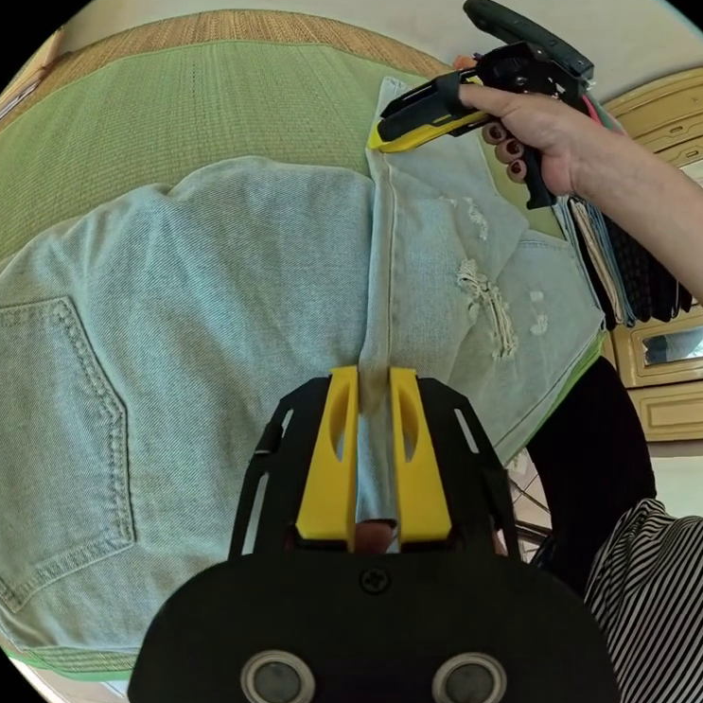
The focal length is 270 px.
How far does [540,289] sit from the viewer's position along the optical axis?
0.357m

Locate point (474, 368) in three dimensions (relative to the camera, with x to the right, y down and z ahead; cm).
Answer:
(12.3, 1.5, 24.9)

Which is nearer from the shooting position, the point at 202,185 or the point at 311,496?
the point at 311,496

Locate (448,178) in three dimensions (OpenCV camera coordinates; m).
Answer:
(0.138, -0.263, 0.339)

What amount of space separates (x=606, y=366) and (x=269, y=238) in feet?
2.243

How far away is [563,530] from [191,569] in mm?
549

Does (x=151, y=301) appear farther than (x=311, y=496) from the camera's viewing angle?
Yes

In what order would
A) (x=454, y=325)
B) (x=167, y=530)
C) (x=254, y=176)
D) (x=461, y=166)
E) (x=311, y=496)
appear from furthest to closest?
(x=461, y=166)
(x=454, y=325)
(x=254, y=176)
(x=167, y=530)
(x=311, y=496)

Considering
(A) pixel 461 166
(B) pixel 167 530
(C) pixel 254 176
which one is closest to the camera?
(B) pixel 167 530

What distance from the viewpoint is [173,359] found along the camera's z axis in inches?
5.70

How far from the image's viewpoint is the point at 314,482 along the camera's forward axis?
0.071 meters

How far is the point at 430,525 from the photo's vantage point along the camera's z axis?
2.26 inches

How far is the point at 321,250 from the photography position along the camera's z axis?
19.6cm

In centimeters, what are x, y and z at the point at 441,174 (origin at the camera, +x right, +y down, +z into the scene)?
(12.4, -26.3, 33.3)

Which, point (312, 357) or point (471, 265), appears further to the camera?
point (471, 265)

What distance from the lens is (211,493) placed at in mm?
139

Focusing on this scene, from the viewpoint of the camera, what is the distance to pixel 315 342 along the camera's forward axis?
18.6 cm

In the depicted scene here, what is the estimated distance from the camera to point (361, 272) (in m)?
0.212

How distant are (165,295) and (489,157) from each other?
24.74 inches

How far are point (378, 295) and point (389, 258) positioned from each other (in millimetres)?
40

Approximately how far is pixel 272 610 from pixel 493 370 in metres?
0.284

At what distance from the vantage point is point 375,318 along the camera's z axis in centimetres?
19.8

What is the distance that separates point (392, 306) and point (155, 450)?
0.646ft
